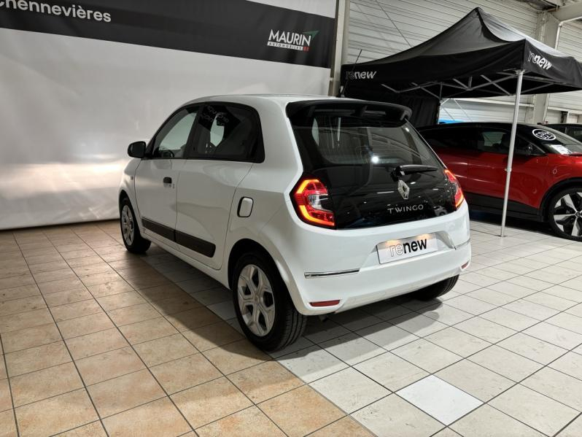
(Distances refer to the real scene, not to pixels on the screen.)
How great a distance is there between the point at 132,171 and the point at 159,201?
754 millimetres

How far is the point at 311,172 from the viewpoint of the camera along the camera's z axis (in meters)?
2.29

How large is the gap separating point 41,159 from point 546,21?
534 inches

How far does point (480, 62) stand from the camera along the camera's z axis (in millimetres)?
5211

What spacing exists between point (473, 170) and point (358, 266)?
4.67 meters

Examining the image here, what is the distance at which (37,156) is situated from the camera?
5.50 m

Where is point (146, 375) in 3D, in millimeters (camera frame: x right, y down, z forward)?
(-763, 830, 2332)

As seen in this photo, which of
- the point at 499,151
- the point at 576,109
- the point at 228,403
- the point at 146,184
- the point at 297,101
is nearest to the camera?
the point at 228,403

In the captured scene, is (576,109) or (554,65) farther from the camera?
(576,109)

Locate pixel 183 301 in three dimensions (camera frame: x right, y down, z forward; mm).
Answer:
(-815, 630, 3336)

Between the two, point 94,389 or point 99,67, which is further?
point 99,67

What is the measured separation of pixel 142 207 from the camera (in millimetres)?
3898

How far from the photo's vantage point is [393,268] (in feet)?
7.88

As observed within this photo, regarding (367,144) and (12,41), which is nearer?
(367,144)

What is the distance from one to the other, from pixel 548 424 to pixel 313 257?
129cm

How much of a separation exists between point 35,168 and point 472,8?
33.1 ft

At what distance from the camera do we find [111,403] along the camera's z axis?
82.3 inches

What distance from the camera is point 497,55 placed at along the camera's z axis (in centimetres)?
506

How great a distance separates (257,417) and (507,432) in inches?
43.4

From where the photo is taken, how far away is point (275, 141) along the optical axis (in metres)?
2.46

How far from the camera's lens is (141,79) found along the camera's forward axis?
239 inches

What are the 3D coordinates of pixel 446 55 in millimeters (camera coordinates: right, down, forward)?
(1964, -2052, 5555)

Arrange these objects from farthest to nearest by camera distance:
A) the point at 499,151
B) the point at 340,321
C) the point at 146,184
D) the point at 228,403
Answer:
the point at 499,151
the point at 146,184
the point at 340,321
the point at 228,403
